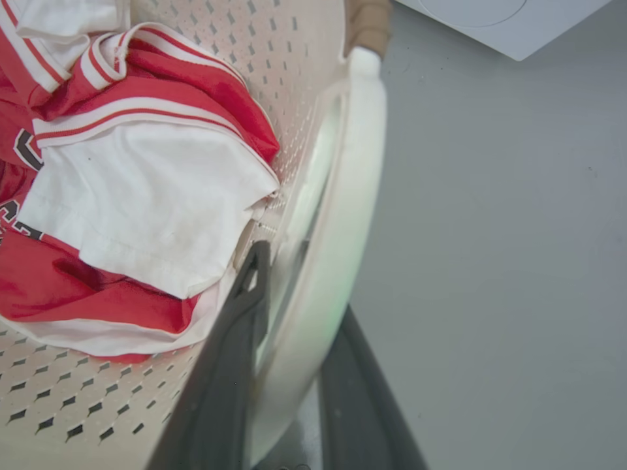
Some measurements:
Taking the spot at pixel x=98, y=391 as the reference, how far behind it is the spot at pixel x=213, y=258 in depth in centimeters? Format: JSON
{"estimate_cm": 4.9}
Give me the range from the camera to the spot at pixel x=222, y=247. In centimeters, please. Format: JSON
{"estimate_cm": 20.6}
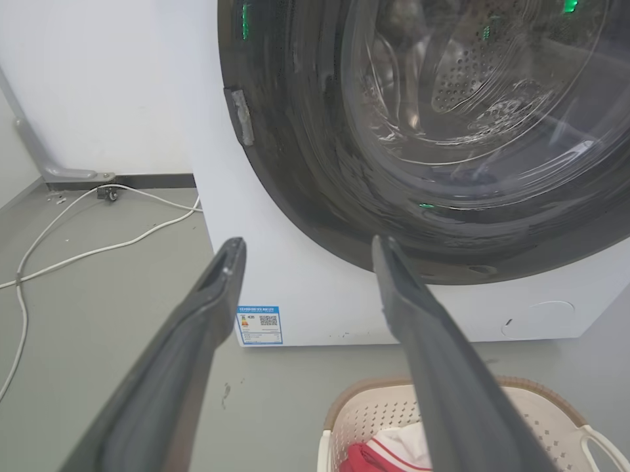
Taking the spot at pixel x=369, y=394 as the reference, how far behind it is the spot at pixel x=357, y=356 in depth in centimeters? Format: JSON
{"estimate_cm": 17.5}
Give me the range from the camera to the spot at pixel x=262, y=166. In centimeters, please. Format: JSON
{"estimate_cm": 30.0}
